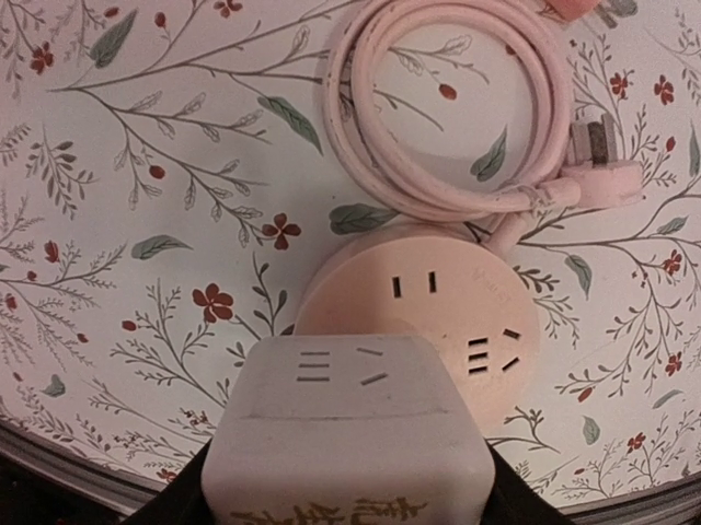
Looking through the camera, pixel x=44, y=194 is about 5.8 inches away.
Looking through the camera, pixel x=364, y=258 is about 5.0 inches away.
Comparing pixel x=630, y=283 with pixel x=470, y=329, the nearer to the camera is pixel x=470, y=329.
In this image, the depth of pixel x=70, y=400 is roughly 6.9 inches.
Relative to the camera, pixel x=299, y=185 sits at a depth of 5.9 inches.
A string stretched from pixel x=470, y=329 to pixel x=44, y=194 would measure 8.3 inches.
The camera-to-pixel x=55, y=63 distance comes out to 5.2 inches.
